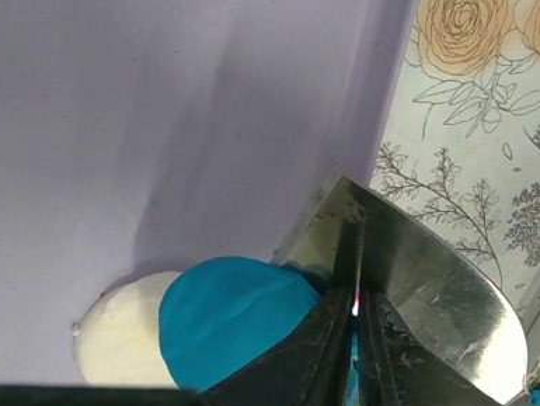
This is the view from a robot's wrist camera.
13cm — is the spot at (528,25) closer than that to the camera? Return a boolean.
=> False
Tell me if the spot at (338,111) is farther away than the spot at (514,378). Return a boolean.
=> True
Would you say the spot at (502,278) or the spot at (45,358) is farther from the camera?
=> The spot at (502,278).
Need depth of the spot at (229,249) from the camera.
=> About 19.6cm.
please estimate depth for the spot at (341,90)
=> About 18.4cm.
